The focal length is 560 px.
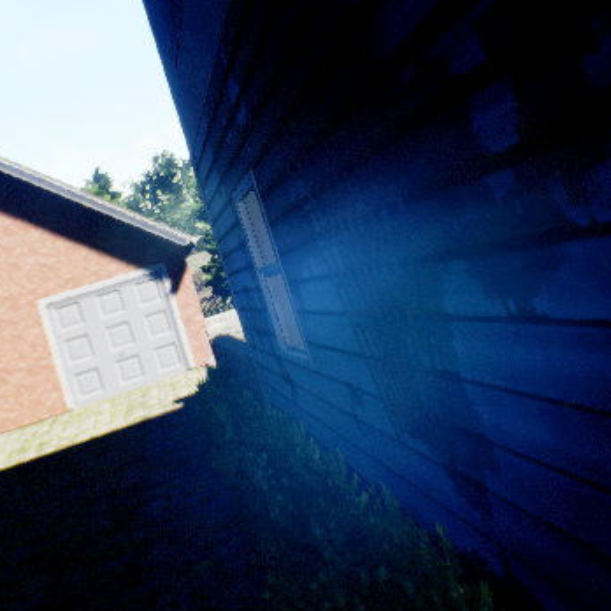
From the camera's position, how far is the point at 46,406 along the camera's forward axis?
1435 cm

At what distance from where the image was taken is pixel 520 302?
1743 mm

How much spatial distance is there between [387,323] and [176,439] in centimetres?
781

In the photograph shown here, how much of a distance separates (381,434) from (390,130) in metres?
1.89

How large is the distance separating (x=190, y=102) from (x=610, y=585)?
5489mm

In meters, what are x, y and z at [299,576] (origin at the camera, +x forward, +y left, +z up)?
(3.57, 0.06, -1.59)

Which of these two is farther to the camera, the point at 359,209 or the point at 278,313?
the point at 278,313

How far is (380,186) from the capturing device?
228cm

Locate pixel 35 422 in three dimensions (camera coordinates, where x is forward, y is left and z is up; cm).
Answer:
(1437, 707, -303)

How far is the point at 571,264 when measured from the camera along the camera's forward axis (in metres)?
1.49

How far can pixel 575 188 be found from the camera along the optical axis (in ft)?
4.55

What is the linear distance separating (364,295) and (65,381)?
44.4 ft

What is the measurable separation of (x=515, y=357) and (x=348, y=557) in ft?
6.43

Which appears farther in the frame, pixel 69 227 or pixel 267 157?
pixel 69 227

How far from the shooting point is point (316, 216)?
10.2 feet

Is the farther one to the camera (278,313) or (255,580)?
(278,313)

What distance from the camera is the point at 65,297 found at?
1444cm

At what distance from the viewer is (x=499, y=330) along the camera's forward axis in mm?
1898

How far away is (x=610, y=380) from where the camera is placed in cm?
152

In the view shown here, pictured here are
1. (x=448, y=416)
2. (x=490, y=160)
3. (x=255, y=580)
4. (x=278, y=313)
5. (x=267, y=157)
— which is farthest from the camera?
(x=278, y=313)

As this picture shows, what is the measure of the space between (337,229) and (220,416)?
18.0 feet

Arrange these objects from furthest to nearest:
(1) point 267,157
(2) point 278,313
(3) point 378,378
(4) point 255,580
(2) point 278,313 > (4) point 255,580 > (1) point 267,157 > (3) point 378,378

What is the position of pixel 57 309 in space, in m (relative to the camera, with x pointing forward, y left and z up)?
(14.44, 6.66, -0.11)
